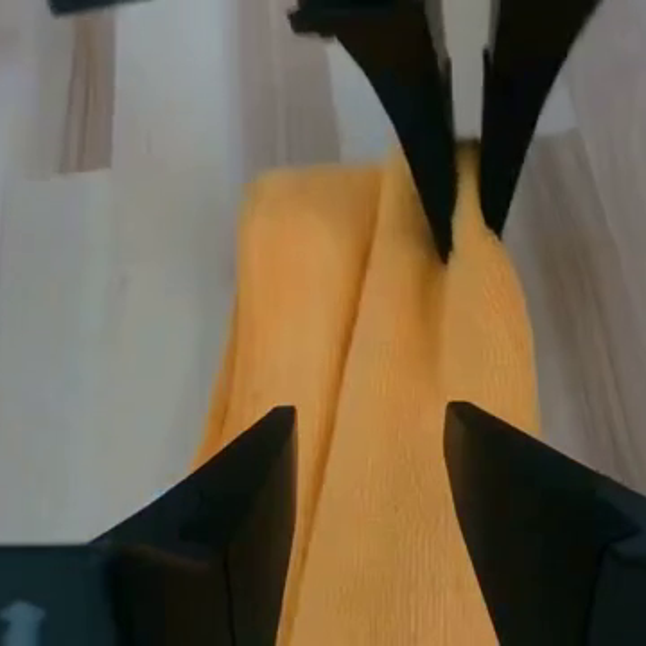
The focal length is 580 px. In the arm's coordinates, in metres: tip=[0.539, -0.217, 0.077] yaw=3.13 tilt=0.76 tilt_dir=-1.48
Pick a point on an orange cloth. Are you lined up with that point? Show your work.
Orange cloth: pixel (383, 332)
Going straight down, the gripper lands at: (371, 482)
Gap right in the picture: about 0.005 m
Gap up in the picture: about 0.046 m
Picture right, in the arm's axes = (cos(yaw), sin(yaw)) = (cos(3.13), sin(3.13)) = (-1.000, 0.012)
Picture up, in the arm's axes = (-sin(yaw), cos(yaw)) = (-0.012, -1.000)
Move = gap right * picture right + gap up * picture up = 0.005 * (-1.000, 0.012) + 0.046 * (-0.012, -1.000) = (-0.006, -0.046) m
Goal = tip + move = (0.539, -0.217) + (-0.006, -0.046) = (0.533, -0.263) m
Distance to move = sqrt((-0.006)^2 + (-0.046)^2) = 0.046 m
Lined up (within 0.02 m)? 0.046 >= 0.02, so no
